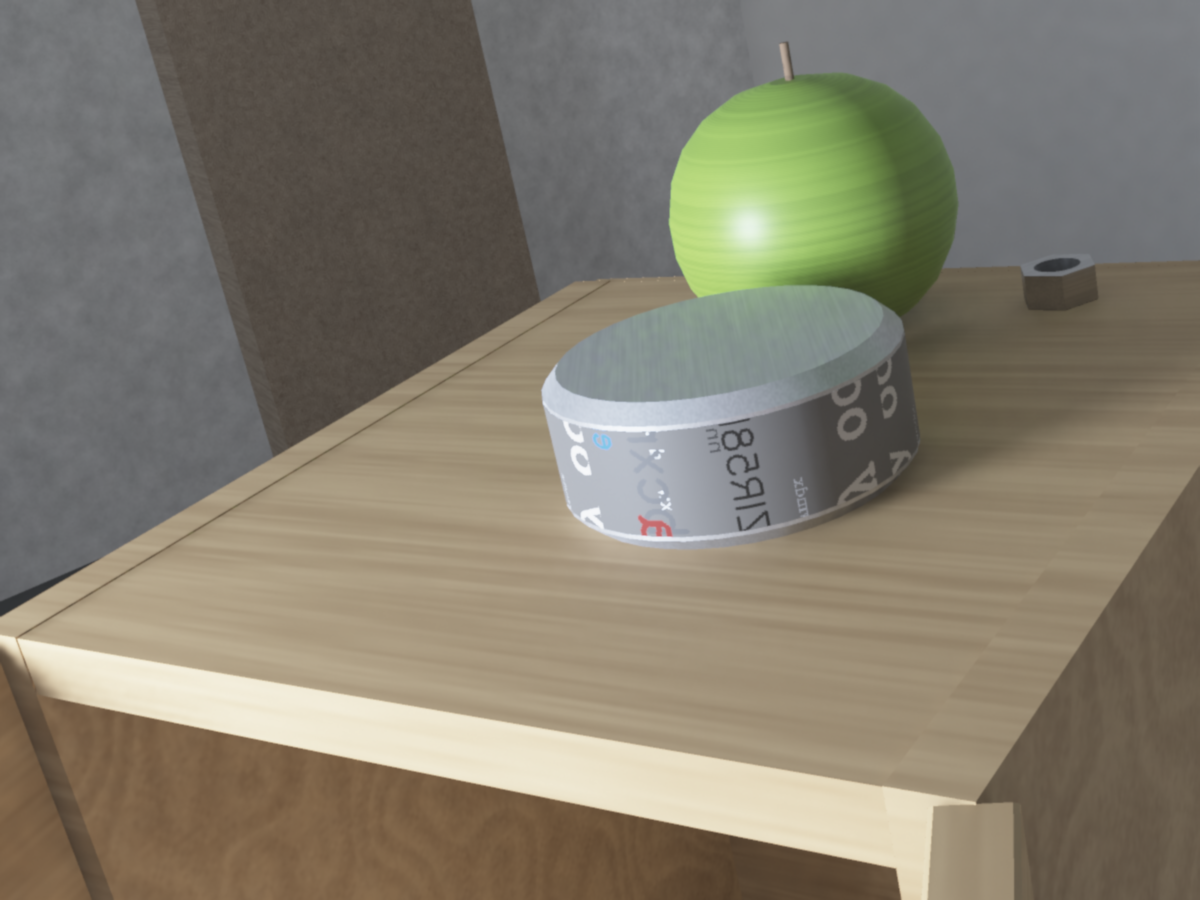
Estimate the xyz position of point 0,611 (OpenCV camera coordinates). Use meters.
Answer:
(-1.441, 0.388, 3.890)

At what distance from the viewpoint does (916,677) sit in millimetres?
285

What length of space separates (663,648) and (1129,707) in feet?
0.292

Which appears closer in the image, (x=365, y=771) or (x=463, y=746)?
(x=463, y=746)

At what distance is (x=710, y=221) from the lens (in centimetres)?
43.6

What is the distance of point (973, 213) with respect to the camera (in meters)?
4.587

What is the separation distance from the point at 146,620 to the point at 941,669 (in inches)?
7.61

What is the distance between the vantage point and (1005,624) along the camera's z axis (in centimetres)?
29.5

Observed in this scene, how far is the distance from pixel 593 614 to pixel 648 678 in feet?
0.109

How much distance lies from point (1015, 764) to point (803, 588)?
7.5 centimetres

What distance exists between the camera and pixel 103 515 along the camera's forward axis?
4073 millimetres

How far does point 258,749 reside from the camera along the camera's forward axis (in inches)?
17.84

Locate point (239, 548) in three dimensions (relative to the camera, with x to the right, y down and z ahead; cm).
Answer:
(-9.2, 2.5, 41.3)

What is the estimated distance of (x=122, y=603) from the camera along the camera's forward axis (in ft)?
1.297

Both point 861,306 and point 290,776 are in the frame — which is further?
point 290,776

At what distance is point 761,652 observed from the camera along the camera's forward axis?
306mm

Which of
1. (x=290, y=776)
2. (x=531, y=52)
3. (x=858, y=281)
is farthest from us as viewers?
(x=531, y=52)
